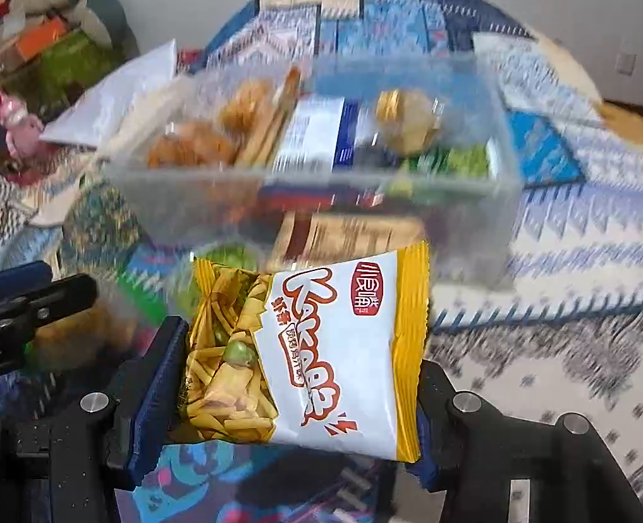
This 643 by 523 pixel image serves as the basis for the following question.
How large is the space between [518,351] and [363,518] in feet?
0.36

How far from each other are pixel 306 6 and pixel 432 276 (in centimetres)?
50.7

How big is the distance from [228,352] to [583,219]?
245mm

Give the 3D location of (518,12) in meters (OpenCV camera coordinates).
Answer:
(0.762, -0.887, 1.100)

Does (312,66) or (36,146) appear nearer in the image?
(312,66)

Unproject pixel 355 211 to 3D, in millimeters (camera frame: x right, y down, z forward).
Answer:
(18, -25, 200)

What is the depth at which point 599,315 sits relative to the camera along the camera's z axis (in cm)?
17.6

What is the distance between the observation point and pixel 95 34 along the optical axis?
49.18 inches

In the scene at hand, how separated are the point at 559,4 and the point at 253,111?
1459 mm

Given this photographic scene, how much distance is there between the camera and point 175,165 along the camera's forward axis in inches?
9.62

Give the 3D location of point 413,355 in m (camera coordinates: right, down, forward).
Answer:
(0.022, 0.022, 0.090)

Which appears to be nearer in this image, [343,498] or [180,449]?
[343,498]

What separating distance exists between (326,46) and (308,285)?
511 mm

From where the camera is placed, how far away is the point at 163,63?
86.4 centimetres

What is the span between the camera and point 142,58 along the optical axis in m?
0.89

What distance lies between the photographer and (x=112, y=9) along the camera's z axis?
1246 millimetres

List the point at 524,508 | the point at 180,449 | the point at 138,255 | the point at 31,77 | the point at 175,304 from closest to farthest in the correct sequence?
the point at 524,508 → the point at 180,449 → the point at 175,304 → the point at 138,255 → the point at 31,77

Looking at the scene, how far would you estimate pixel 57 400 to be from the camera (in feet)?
0.65

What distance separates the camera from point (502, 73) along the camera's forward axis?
43.4 centimetres

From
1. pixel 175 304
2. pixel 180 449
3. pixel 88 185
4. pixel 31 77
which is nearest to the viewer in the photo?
pixel 180 449

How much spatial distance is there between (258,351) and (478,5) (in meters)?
0.69

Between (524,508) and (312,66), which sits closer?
(524,508)

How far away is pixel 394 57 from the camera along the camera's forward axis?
0.27 meters
